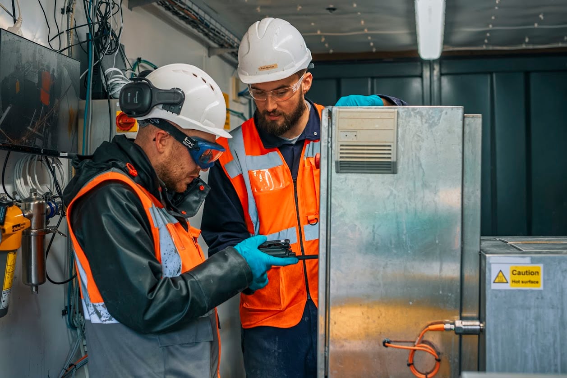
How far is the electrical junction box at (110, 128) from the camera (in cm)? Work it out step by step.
Edge pixels: (77, 127), (137, 127)
Real span: about 28.5 cm
Apparent span = 137 - 77 = 60 px
Focal length: about 560 px
Distance from the camera = focal length * real span / apparent span = 560 * 28.5 / 60 = 266.0 cm
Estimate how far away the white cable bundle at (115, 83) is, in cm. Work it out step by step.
Edge pixels: (116, 67), (116, 99)
Real span: about 15.1 cm
Apparent span = 99 - 67 = 32 px
Distance from the camera = focal length * real span / apparent span = 560 * 15.1 / 32 = 264.2 cm
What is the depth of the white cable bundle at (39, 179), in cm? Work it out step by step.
Edge pixels: (12, 176), (67, 176)
Real span: about 22.5 cm
Apparent span = 67 - 12 = 55 px
Distance from the camera = focal length * real span / apparent span = 560 * 22.5 / 55 = 229.1 cm
